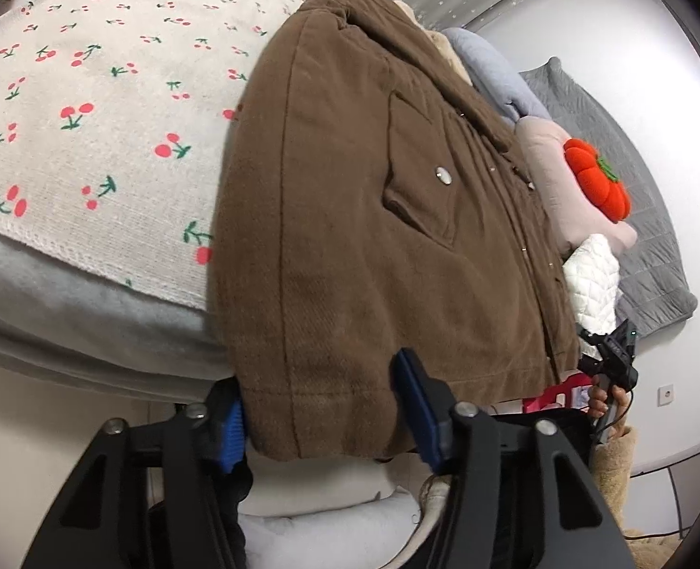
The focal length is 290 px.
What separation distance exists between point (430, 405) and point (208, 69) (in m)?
0.175

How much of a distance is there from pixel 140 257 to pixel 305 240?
0.055 m

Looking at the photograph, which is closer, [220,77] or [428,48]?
[220,77]

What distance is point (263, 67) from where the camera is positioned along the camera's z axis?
114 millimetres

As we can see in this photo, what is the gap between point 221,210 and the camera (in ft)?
0.292

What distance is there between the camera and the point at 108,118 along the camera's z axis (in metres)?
0.068

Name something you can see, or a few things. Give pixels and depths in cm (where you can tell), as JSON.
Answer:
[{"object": "brown corduroy jacket", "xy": [341, 209], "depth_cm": 11.1}, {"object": "grey blanket", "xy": [645, 246]}, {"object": "orange pumpkin plush", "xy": [598, 176]}, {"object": "cherry-print sheet", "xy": [81, 123]}]

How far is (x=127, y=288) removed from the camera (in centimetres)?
7.1

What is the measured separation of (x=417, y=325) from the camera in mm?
132

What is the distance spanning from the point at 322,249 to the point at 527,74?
81.73 inches

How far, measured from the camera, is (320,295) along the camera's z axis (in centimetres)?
9.4

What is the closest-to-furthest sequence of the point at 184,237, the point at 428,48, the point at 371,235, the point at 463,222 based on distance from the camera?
the point at 184,237 < the point at 371,235 < the point at 463,222 < the point at 428,48

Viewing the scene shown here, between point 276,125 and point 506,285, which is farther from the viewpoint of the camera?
point 506,285

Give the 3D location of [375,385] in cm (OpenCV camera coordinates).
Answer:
(0.9, 3.4, 9.5)

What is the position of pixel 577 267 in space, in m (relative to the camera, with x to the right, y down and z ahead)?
(0.608, -0.045, 0.604)

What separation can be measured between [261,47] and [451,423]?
0.724ft

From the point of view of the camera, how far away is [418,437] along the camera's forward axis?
81 millimetres

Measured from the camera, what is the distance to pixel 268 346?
0.084 m
